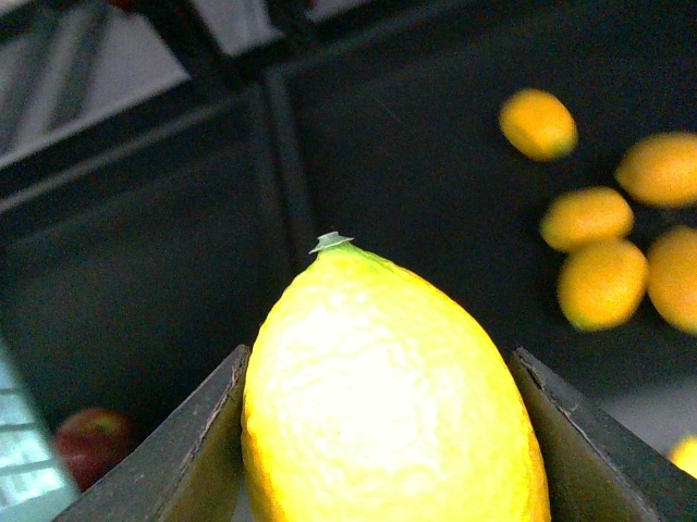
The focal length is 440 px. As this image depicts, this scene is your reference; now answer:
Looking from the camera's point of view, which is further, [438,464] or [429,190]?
[429,190]

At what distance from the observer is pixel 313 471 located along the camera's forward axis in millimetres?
69

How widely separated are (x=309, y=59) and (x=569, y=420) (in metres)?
0.650

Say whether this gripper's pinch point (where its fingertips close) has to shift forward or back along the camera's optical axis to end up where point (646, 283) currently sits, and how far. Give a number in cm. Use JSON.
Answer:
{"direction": "forward", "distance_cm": 28.6}

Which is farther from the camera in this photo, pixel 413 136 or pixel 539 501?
pixel 413 136

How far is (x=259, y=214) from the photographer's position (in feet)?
1.983

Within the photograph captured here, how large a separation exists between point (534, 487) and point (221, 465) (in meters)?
0.054

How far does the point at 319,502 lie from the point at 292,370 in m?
0.021

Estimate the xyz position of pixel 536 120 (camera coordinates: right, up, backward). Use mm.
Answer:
(209, 163, -481)

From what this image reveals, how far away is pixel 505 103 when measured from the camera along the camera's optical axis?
563mm

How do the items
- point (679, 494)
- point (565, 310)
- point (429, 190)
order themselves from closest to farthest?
point (679, 494) < point (565, 310) < point (429, 190)

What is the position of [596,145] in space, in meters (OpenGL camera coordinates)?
(0.283, 0.139, -0.493)

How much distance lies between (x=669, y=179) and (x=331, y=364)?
460 millimetres

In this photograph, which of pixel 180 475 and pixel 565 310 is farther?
pixel 565 310

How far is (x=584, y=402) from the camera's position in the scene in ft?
0.256

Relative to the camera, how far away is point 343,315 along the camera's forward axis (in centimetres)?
7.7

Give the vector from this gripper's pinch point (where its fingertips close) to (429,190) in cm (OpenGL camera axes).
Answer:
(9.2, 11.6, -43.8)

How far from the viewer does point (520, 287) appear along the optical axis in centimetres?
44.2

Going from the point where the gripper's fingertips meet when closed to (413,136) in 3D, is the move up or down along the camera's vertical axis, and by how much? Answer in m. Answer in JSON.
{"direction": "up", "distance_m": 0.199}

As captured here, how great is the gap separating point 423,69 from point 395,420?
2.155 feet

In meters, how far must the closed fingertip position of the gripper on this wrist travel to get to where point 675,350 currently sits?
0.392

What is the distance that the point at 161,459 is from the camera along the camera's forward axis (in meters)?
0.065

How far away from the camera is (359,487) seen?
0.066m

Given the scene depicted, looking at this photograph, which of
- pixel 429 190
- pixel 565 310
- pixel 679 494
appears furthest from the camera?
pixel 429 190

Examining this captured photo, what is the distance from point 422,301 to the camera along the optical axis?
3.16 inches

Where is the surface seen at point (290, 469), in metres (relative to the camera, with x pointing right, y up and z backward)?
(-0.010, -0.033, -0.071)

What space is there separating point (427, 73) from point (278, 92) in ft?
0.723
